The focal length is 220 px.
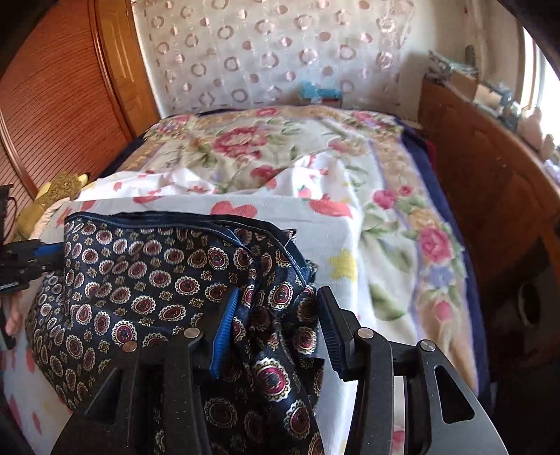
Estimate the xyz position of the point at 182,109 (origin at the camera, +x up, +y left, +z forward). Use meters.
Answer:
(1.199, 0.912, 1.614)

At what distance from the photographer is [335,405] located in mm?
107

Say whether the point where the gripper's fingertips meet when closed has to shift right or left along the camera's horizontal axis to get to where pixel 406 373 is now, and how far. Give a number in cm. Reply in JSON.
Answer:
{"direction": "right", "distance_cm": 4.6}

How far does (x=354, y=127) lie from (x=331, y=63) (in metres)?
0.884

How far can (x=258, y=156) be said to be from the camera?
71.5 cm

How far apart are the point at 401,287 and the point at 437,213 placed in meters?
0.284

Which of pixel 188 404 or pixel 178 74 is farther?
pixel 178 74

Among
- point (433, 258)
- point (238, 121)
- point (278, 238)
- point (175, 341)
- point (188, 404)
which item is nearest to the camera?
point (188, 404)

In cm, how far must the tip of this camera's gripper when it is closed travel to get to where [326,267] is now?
5.8

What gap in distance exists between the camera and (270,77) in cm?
134.1

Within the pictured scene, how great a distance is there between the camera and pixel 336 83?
4.242 ft

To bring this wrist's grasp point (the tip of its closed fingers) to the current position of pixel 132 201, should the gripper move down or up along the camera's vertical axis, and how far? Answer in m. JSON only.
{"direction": "up", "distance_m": 0.091}

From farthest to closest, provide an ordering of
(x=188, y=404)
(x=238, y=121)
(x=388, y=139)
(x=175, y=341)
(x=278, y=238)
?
(x=238, y=121) → (x=388, y=139) → (x=278, y=238) → (x=175, y=341) → (x=188, y=404)

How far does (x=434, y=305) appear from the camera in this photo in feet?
1.187

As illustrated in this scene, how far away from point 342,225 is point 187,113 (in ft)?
6.798

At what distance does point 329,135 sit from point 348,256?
73.8 cm

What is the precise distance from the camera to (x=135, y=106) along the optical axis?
4.238 ft

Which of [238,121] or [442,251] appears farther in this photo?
[238,121]

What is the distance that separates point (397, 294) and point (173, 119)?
4.413 feet

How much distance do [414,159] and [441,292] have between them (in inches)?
20.53

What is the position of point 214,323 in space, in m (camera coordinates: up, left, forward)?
(-0.036, 0.027, 0.082)

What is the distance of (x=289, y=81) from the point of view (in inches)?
53.18

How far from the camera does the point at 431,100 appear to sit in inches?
40.26

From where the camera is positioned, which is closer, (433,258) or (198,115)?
(433,258)

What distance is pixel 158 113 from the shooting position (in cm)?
160.4

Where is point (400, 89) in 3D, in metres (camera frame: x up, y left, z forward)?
(1.158, -0.936, 1.191)

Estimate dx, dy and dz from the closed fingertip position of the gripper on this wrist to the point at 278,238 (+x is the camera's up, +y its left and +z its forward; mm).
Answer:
(36, 2, 6)
